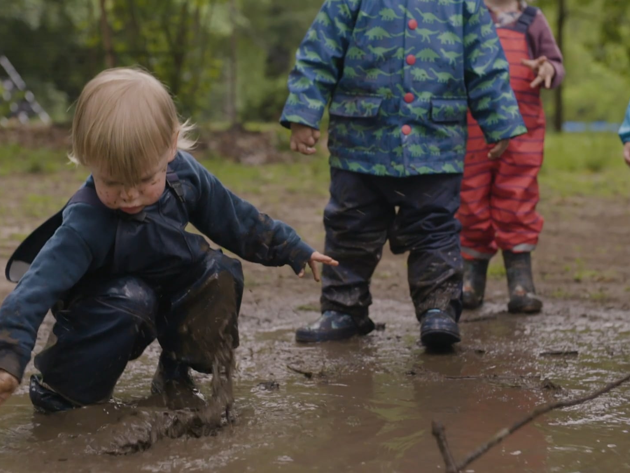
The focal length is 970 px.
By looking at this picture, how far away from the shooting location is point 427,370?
339 centimetres

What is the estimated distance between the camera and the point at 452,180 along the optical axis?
12.8 feet

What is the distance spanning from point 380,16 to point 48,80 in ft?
69.7

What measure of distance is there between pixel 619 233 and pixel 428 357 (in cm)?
377

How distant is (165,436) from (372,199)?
1.62m

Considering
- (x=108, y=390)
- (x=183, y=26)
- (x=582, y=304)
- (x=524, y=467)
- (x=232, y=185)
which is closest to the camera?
(x=524, y=467)

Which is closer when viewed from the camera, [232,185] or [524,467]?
[524,467]

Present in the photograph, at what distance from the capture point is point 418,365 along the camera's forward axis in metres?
3.48

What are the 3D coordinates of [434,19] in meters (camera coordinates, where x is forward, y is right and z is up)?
(3.84, 0.47, 0.86)

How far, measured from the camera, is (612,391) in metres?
3.11

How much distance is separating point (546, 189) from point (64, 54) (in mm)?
17075

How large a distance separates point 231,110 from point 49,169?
5.60 m

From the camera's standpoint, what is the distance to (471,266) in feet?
15.5

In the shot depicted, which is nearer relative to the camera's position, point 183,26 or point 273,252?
point 273,252

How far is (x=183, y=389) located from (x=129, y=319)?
38 cm

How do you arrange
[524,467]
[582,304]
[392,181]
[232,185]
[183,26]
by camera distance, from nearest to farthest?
[524,467]
[392,181]
[582,304]
[232,185]
[183,26]

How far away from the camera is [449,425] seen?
2718mm

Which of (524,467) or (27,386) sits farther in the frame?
(27,386)

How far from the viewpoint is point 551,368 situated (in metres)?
3.43

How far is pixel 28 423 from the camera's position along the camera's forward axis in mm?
2801

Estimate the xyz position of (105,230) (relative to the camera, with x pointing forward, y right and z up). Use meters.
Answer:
(2.77, -0.60, 0.02)

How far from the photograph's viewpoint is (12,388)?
241cm

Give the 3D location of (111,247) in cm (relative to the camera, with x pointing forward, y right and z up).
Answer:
(282, -59, -3)
